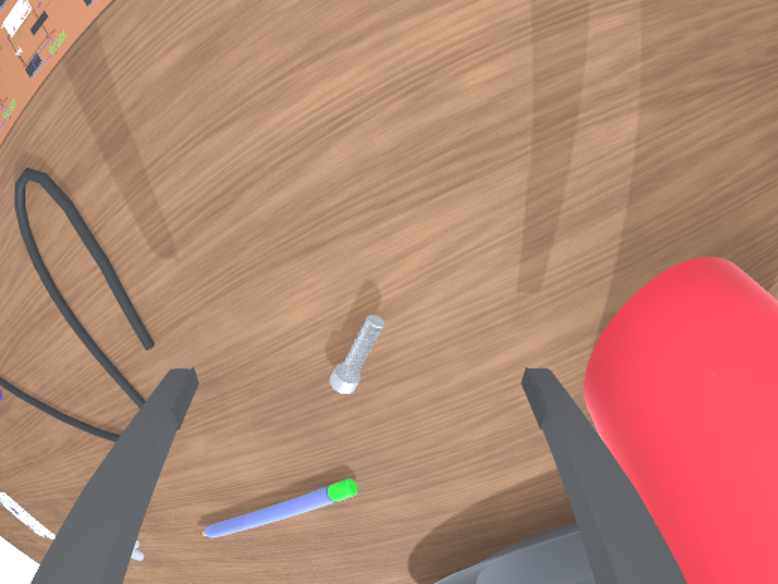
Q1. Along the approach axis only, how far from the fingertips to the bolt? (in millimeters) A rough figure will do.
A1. 11

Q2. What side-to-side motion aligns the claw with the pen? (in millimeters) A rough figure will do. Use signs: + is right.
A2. -36

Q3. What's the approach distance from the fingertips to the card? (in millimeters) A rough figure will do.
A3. 40

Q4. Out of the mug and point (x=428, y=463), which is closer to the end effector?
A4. point (x=428, y=463)

